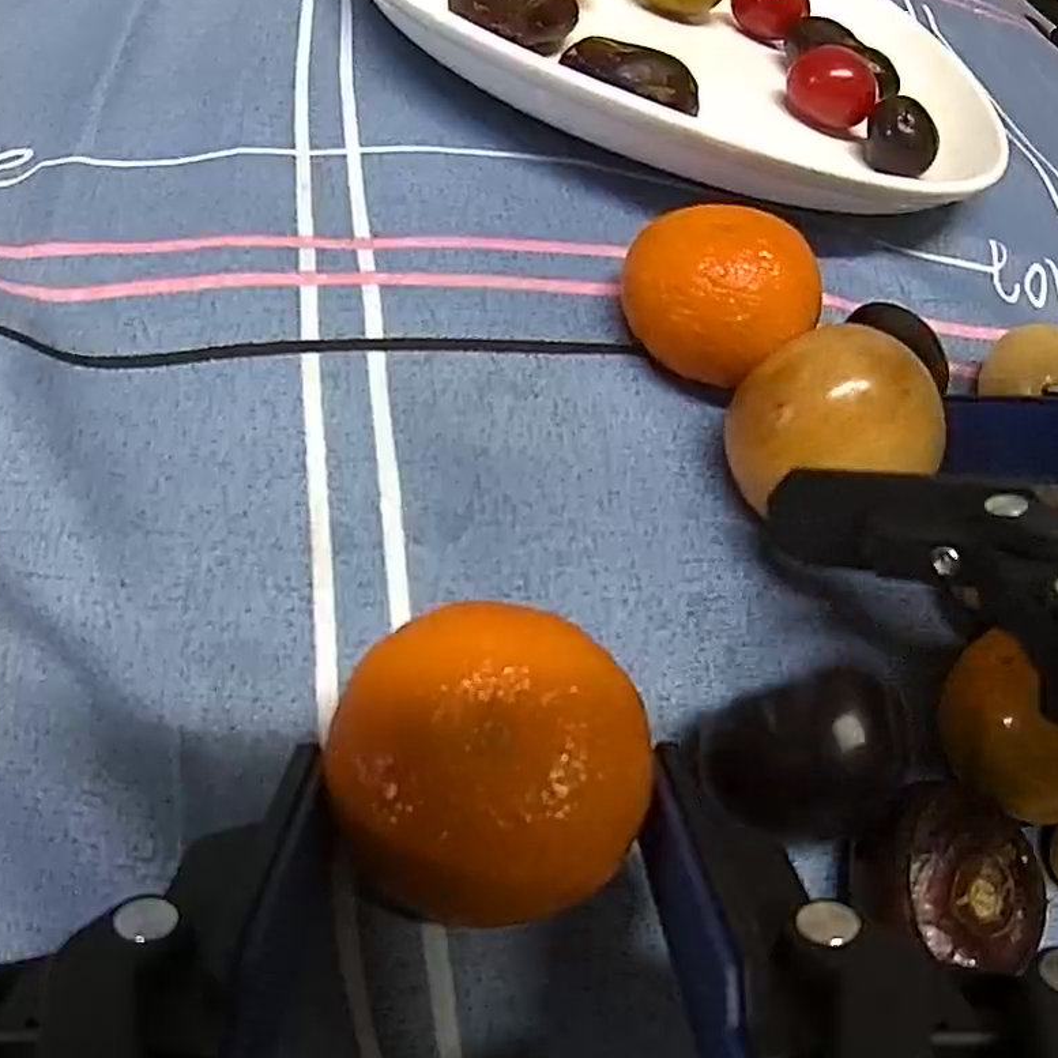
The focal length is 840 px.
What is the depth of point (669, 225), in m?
0.17
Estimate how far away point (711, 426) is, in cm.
18.0
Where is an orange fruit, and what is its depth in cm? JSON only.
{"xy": [486, 745], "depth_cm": 9.9}
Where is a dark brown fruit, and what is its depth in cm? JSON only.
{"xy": [948, 874], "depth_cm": 11.9}
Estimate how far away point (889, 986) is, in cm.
6.4
